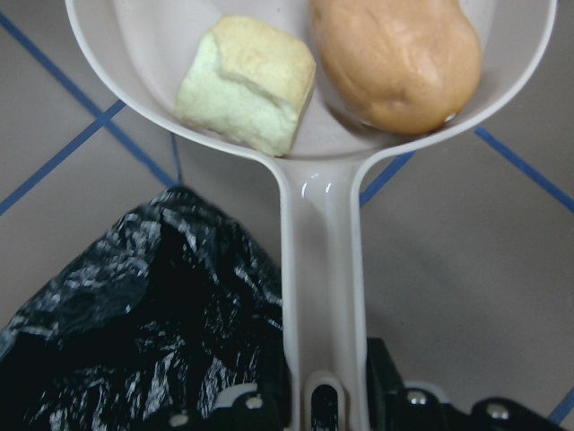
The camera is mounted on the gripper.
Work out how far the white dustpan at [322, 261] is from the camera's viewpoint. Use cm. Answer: 16.0cm.
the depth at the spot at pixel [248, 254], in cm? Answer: 32.8cm.
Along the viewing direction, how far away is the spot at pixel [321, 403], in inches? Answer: 5.8in.
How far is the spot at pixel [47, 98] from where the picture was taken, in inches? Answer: 16.2in.
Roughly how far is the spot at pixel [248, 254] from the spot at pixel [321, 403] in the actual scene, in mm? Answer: 189mm.
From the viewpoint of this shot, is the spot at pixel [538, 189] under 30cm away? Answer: Nope.
